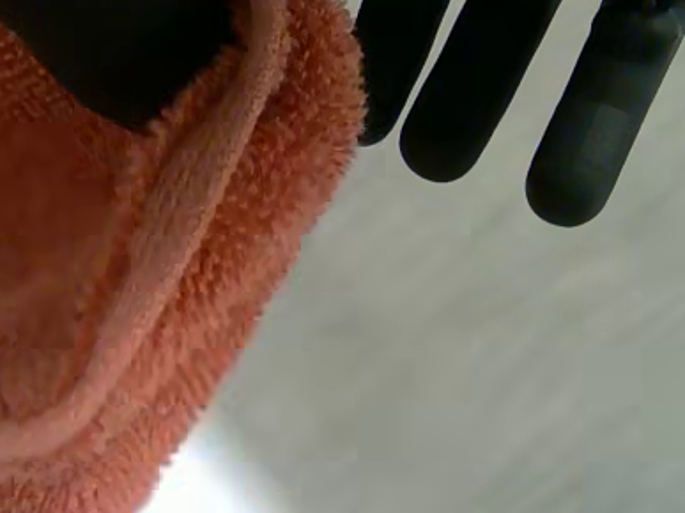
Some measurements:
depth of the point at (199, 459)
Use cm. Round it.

Roughly 57 centimetres from the viewpoint.

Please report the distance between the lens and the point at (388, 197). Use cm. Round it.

56 centimetres, roughly.

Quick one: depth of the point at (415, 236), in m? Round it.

About 0.57 metres.

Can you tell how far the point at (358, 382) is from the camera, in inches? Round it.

The depth is 24 inches.

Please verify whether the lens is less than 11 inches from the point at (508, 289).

no

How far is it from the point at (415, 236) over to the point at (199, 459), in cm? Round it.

I get 25 centimetres.

